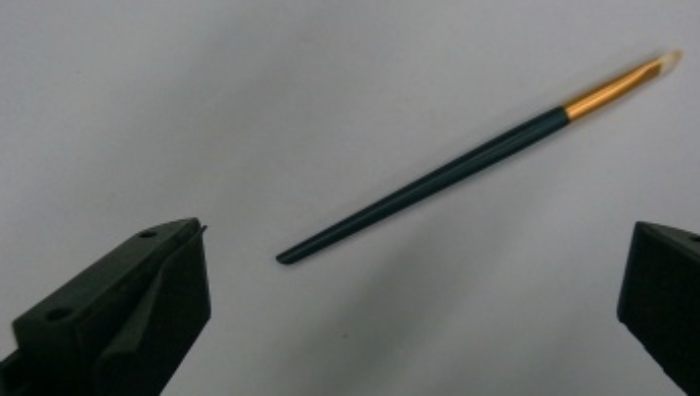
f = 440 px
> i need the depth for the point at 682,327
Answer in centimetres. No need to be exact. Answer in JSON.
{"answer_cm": 8}
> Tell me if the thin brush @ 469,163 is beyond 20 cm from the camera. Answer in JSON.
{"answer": false}
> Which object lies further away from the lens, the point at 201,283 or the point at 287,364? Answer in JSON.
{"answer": "point at 287,364"}
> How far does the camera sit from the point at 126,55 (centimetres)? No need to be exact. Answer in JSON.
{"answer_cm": 16}
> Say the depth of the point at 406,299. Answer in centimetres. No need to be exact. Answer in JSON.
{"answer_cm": 15}
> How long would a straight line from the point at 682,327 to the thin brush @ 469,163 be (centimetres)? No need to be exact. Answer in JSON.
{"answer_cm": 8}
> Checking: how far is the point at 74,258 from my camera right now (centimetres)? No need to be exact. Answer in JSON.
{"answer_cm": 16}
